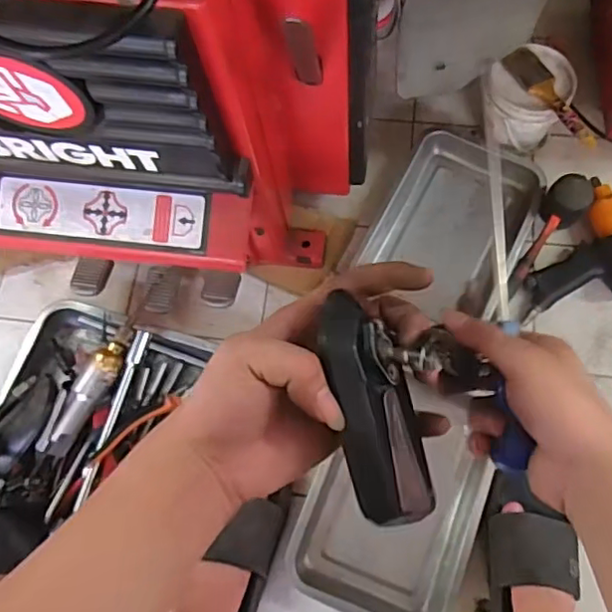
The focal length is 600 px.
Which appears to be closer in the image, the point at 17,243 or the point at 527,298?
the point at 17,243

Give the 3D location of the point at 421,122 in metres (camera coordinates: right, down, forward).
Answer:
(0.198, -0.313, 0.995)

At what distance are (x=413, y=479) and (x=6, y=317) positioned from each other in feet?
2.645

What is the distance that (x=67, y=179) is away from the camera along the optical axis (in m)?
0.677

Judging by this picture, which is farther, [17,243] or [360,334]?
[17,243]

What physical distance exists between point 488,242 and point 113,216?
0.544 metres

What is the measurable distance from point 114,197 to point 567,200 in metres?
0.598

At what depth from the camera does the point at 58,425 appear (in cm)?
80.2

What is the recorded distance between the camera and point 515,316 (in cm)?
86.8

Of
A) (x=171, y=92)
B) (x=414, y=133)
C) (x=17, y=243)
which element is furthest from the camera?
(x=414, y=133)

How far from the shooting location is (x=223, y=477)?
1.027 feet

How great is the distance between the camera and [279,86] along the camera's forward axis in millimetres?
672

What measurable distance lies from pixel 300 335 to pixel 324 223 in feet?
2.075

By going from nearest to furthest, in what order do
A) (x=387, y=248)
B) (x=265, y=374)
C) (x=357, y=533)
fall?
(x=265, y=374) < (x=357, y=533) < (x=387, y=248)

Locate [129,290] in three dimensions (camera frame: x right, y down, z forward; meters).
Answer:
(-0.264, -0.026, 0.941)

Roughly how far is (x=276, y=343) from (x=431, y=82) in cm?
59.2

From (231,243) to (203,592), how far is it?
0.392m

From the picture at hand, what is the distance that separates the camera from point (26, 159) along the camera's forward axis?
64.9 centimetres

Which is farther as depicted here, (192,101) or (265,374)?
(192,101)

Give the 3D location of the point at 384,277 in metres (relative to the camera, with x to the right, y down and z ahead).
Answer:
(0.043, -0.016, 0.320)

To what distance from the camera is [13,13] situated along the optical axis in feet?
1.477

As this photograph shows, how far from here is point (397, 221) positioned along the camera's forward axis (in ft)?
2.986

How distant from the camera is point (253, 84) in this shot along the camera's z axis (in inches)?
23.27
